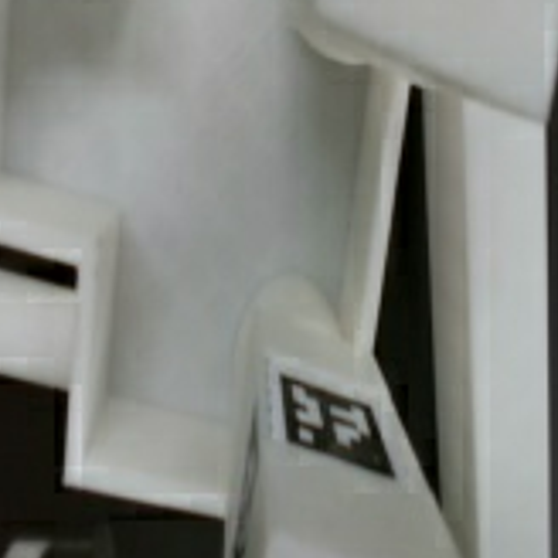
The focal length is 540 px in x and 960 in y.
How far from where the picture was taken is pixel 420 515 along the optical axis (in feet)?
0.27

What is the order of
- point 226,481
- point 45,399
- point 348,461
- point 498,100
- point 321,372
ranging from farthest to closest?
point 45,399, point 226,481, point 321,372, point 348,461, point 498,100

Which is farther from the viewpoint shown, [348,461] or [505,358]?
[505,358]

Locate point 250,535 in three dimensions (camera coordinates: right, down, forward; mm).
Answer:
(-4, 22, 83)

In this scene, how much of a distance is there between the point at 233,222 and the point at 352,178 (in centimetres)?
3.4

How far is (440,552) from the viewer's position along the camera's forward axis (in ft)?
0.25

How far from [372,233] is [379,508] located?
5.3cm

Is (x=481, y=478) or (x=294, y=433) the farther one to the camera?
(x=481, y=478)

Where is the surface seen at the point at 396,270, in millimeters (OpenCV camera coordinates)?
(35, -1, 158)

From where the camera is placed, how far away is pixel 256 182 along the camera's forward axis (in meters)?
0.15

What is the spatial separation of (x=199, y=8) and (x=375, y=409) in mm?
77

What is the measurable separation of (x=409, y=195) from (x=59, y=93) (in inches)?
3.80

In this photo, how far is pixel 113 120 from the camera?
0.14m

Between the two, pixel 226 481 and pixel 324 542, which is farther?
pixel 226 481

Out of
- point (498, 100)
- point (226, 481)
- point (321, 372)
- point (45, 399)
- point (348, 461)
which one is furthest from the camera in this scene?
point (45, 399)

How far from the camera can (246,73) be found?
0.15 metres

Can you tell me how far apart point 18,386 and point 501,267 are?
0.13m

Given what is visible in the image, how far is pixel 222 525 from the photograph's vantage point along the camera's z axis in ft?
0.55

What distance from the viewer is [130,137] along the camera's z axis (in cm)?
14.6

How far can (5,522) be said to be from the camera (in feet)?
0.53

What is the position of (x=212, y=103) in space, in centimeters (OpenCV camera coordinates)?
(-1.8, -2.7, 14.6)

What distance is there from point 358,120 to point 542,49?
0.09 meters

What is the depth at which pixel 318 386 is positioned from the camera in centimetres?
10.7
